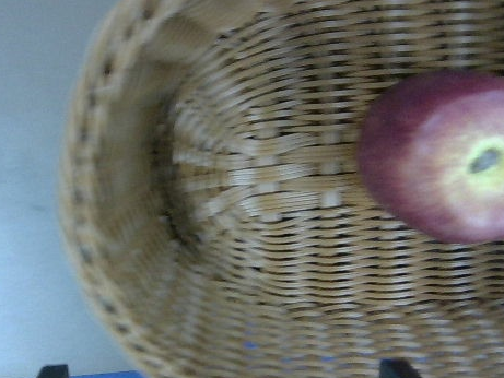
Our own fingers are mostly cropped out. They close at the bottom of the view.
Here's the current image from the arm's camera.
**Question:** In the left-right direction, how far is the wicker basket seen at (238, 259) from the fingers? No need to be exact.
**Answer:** 18 millimetres to the right to line up with the wicker basket.

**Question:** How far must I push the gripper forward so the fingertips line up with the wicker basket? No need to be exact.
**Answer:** Roughly 120 millimetres ahead of the tips.

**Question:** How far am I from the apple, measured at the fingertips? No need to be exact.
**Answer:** About 123 millimetres.

